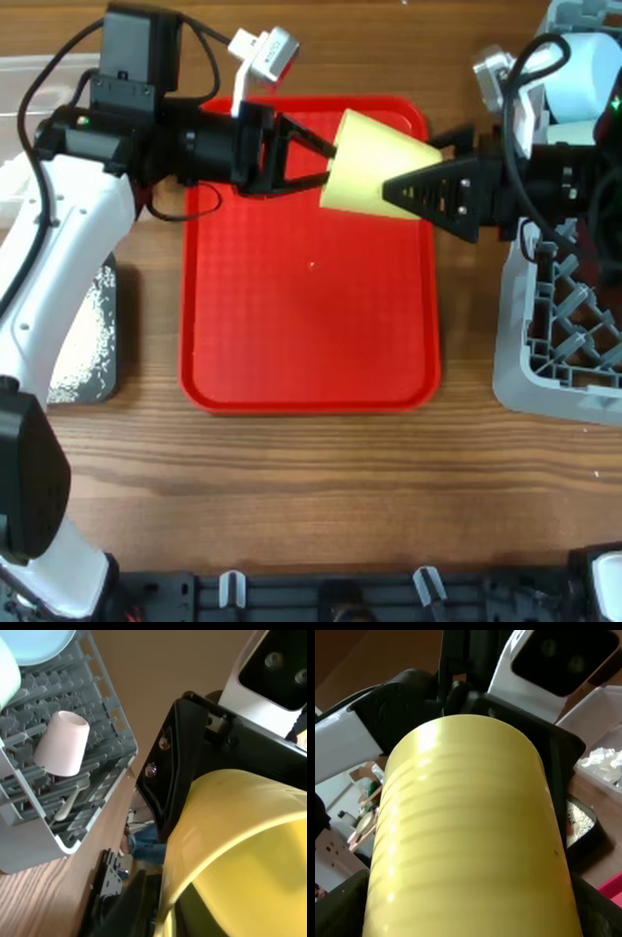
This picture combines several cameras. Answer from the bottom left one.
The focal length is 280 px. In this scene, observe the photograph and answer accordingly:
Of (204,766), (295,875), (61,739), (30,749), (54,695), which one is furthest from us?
(54,695)

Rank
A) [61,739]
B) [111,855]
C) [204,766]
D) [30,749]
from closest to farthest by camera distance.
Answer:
[204,766], [61,739], [30,749], [111,855]

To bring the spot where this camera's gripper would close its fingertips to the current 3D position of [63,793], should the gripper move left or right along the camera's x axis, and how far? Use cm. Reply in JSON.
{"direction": "left", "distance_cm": 14.5}

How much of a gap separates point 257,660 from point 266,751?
0.165 ft

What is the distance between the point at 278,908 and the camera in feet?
0.375

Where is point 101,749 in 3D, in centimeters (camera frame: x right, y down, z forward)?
(-12.7, -8.4, 67.7)

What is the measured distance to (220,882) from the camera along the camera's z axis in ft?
0.410

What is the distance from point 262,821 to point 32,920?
439mm

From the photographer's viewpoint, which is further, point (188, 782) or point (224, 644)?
point (224, 644)

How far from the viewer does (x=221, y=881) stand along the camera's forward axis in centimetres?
12.5

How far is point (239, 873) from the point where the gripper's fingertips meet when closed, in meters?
0.049

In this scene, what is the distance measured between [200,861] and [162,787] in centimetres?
8.4

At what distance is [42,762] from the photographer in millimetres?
425

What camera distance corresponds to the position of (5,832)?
0.352 meters

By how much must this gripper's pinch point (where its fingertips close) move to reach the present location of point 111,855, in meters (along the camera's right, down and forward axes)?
(-0.098, 0.130, 0.538)

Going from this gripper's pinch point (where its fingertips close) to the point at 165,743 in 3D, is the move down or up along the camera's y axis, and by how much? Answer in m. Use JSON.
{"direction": "up", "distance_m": 0.056}

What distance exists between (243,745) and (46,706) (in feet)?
1.608

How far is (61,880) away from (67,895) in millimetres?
30

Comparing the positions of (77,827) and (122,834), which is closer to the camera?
(77,827)

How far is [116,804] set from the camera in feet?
2.528

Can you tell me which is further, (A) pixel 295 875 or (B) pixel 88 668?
(B) pixel 88 668

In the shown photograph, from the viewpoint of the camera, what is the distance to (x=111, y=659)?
2.512 ft

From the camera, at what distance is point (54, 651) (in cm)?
41.1

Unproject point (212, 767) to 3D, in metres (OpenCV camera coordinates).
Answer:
(0.035, -0.009, 0.161)

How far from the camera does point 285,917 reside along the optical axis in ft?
0.367

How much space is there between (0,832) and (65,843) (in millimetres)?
83

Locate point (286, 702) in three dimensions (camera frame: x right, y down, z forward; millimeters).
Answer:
(77, -47, 156)
